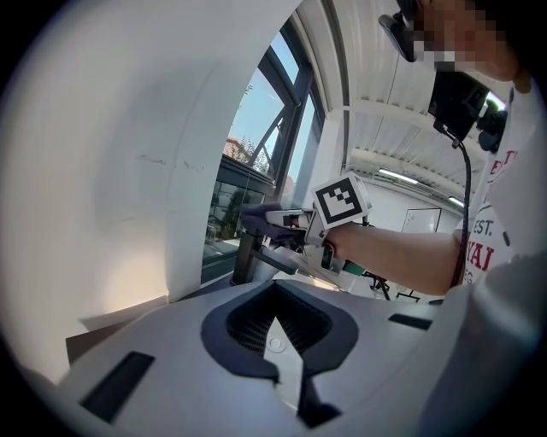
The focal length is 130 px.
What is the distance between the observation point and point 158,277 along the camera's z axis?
0.20 m

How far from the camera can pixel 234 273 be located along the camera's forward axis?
0.33 m

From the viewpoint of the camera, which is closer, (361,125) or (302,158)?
(302,158)

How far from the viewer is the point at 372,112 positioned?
55.70 inches

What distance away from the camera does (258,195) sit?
1.11 m

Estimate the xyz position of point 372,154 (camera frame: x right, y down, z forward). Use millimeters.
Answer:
(2675, -1705, 2815)

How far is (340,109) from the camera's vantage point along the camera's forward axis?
159.2 cm

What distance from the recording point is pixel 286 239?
0.863ft

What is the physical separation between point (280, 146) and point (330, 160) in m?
1.10

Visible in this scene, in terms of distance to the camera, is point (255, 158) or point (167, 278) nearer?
point (167, 278)

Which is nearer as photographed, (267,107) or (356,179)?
(356,179)

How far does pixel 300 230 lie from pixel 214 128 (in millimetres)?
269

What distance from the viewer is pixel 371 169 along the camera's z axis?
3499 millimetres

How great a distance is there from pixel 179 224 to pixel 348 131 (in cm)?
322.4

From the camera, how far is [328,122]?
166.0 centimetres

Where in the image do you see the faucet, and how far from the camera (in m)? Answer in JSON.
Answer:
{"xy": [246, 255], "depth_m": 0.308}

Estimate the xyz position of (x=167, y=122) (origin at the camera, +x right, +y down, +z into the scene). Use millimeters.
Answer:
(-169, -151, 142)

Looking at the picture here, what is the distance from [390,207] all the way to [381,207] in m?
0.32

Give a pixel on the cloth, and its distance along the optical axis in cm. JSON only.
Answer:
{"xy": [255, 212], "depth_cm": 29.1}
